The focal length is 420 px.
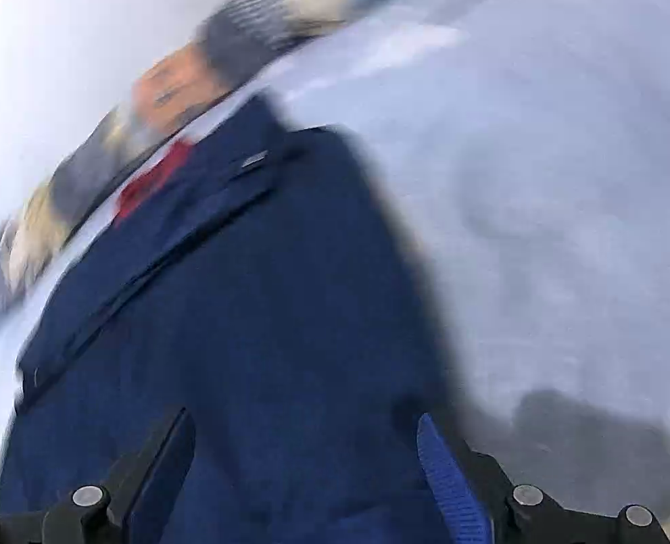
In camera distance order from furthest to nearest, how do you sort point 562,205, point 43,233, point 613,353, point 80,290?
1. point 43,233
2. point 80,290
3. point 562,205
4. point 613,353

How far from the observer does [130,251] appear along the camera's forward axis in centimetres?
44.3

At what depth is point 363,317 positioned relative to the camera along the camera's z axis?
218 mm

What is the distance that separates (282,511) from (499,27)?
0.407 m

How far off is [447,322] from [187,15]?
1.221 m

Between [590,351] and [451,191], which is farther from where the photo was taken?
[451,191]

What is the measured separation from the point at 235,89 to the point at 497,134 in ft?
1.888

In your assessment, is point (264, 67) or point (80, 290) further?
point (264, 67)

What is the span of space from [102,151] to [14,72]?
0.701 m

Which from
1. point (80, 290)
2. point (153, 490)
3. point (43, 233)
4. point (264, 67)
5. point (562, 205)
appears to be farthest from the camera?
point (43, 233)

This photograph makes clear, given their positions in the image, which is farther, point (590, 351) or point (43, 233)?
point (43, 233)

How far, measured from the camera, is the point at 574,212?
0.581 feet

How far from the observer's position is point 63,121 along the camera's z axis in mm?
1091

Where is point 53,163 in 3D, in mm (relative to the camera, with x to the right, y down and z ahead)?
(-954, -395, 1168)

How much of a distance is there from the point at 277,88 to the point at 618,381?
543 millimetres

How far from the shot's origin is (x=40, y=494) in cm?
28.8

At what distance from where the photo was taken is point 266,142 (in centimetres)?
40.3

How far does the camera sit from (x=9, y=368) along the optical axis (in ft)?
2.066

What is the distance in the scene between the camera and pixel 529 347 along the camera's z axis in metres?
0.165

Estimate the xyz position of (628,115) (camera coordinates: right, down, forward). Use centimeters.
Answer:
(17.0, -9.3, 18.5)

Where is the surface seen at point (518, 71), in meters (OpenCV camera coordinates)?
(0.136, -0.148, 0.260)

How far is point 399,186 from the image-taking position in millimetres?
259

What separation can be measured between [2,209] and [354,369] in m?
1.634
